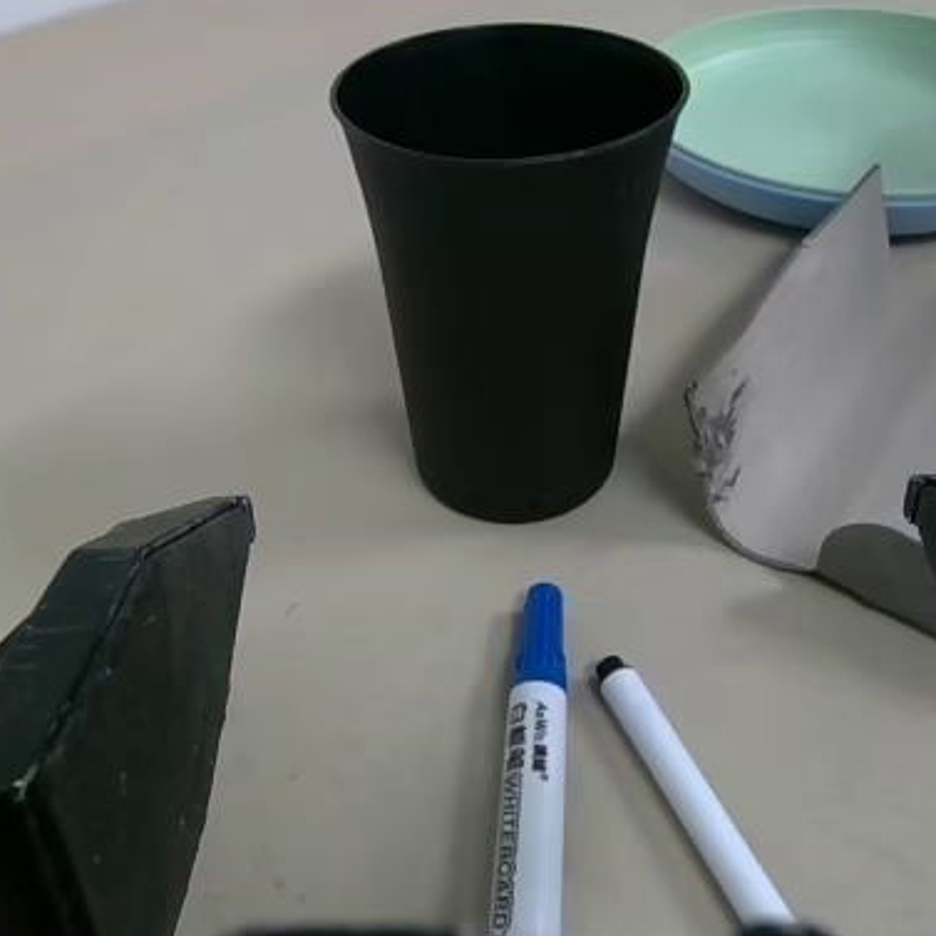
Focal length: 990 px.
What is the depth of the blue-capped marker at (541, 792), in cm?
19.2
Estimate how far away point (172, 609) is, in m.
0.079
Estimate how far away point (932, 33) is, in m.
0.481
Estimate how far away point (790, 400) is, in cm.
28.5
